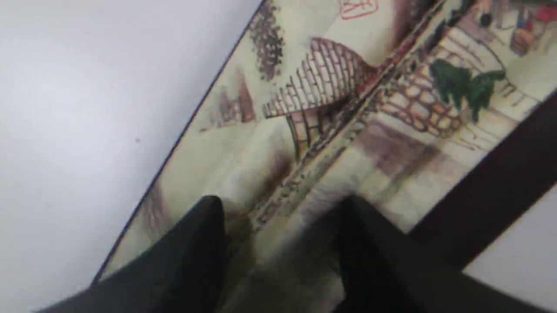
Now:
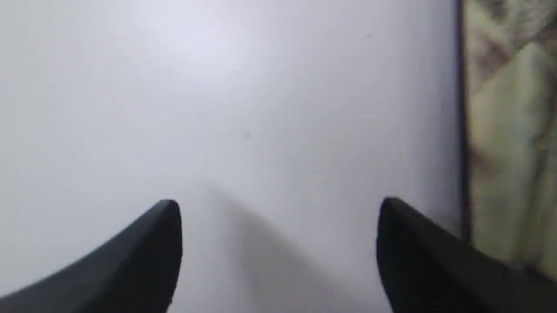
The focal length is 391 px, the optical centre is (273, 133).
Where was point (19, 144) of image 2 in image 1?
out of view
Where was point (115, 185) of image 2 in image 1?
out of view
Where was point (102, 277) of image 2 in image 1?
on the gripper
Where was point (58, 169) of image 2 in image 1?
out of view
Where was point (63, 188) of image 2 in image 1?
out of view
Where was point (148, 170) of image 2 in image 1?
out of view
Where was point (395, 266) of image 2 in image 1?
on the gripper
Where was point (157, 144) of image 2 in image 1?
out of view
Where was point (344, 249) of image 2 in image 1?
out of view
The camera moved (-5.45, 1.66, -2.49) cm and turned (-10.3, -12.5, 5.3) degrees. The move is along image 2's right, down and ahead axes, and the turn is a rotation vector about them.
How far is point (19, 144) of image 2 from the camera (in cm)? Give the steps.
In image 1: out of view, so can't triangulate
Depth ≈ 15.6 cm
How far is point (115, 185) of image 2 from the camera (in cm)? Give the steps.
In image 1: out of view, so can't triangulate
Depth ≈ 15.6 cm
